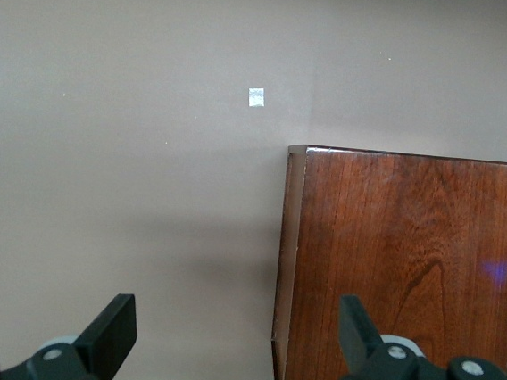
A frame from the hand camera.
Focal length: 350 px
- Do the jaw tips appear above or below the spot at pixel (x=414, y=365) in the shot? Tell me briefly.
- In the shot, the jaw tips are above the spot at pixel (x=414, y=365).
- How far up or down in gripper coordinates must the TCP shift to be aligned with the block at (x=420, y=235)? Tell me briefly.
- The gripper should go 21mm down.
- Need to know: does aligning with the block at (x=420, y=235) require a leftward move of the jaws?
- no
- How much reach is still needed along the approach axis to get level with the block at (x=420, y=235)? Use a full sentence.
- The along-axis distance from the fingertips to the block at (x=420, y=235) works out to 213mm.
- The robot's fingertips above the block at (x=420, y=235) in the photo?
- No.
